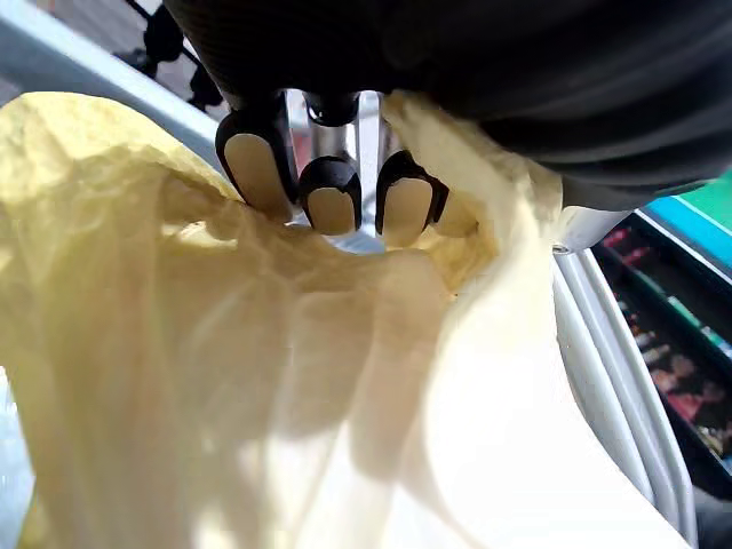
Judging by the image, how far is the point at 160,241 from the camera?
99 mm

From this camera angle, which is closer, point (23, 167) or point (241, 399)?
point (241, 399)

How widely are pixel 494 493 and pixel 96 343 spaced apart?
106 mm

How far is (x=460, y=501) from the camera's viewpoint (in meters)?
0.077

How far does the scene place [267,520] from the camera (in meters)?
0.068

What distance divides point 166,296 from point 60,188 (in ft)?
0.197

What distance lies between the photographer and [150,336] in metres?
0.086

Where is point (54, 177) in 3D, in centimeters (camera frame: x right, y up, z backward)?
(-10.3, 3.5, -11.1)

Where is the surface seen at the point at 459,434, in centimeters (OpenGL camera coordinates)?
(2.0, -3.6, -8.3)

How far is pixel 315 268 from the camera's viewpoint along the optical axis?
10.0cm

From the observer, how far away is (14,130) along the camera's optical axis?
113mm

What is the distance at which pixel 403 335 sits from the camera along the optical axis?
9.0 cm

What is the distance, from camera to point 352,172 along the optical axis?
0.099 meters

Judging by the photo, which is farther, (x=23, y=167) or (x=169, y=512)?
(x=23, y=167)

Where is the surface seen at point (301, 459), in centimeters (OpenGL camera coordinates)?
(-1.6, -3.7, -7.4)

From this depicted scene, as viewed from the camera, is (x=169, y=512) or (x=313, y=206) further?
(x=313, y=206)

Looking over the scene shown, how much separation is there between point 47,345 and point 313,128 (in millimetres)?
91

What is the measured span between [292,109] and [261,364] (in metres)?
0.069

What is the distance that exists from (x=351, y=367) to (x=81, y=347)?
2.77 inches

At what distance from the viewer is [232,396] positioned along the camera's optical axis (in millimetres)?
80

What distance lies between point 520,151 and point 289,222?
0.242ft
